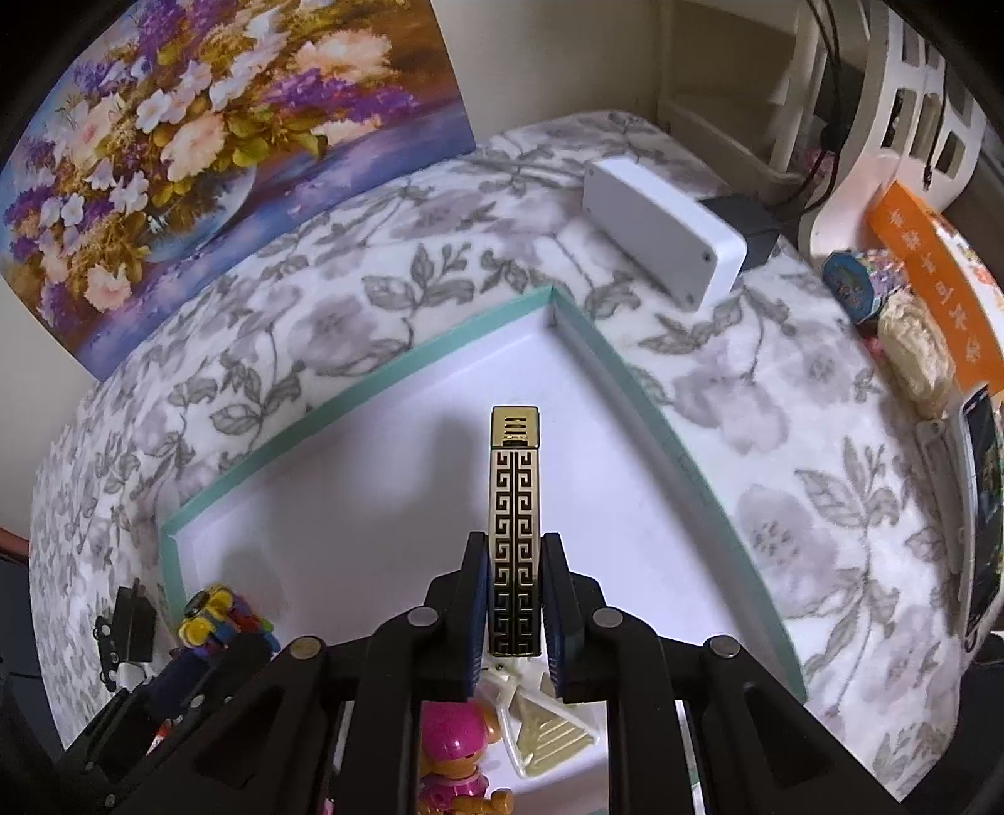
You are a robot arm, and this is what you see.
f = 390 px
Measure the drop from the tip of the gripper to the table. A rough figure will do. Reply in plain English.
The tool tip's height over the table is 0.04 metres.
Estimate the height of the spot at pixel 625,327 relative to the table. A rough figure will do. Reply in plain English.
The spot at pixel 625,327 is 0.00 metres above the table.
